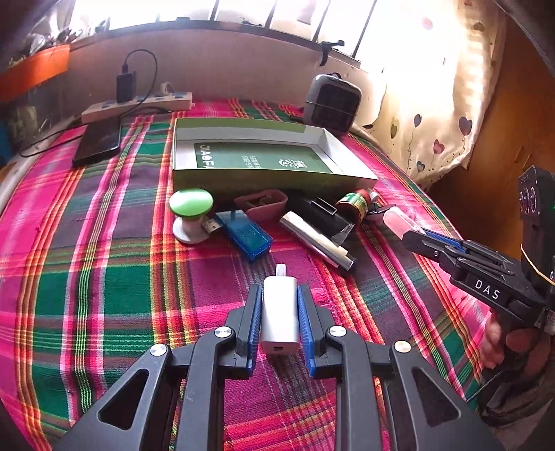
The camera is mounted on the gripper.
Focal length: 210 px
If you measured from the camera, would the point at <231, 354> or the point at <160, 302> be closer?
point at <231, 354>
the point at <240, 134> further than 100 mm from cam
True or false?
true
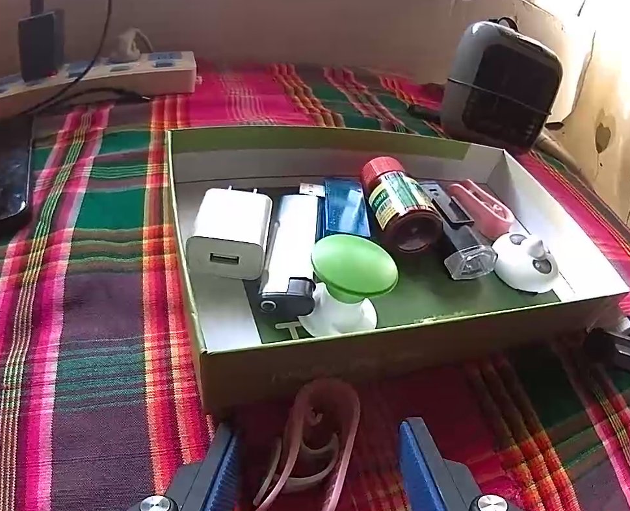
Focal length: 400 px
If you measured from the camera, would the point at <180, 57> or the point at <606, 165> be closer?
point at <180, 57>
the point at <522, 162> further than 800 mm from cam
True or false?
false
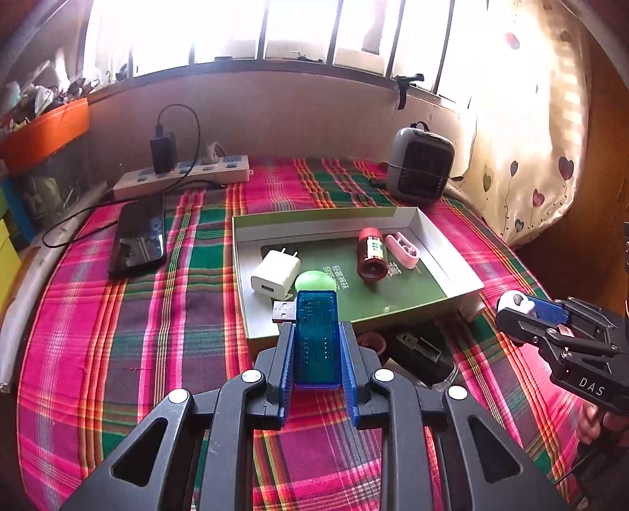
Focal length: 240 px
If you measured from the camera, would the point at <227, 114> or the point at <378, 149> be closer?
point at <227, 114>
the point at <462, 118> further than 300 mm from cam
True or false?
true
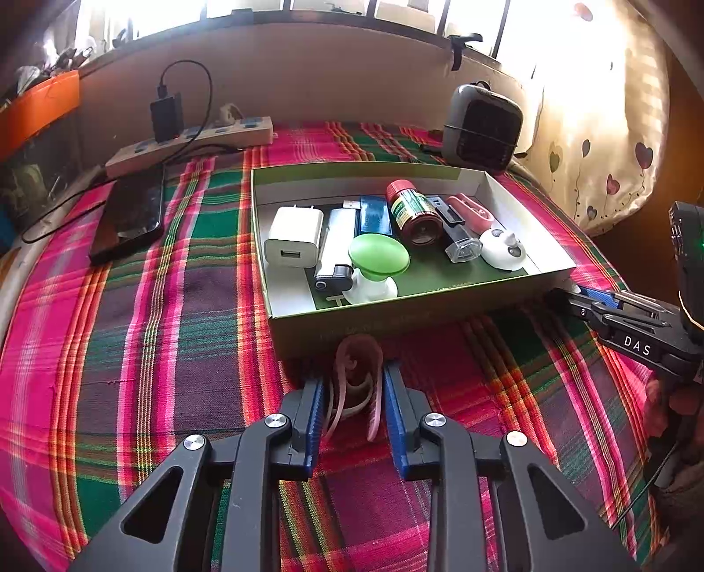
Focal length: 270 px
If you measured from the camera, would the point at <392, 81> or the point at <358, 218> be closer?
point at <358, 218>
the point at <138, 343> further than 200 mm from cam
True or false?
false
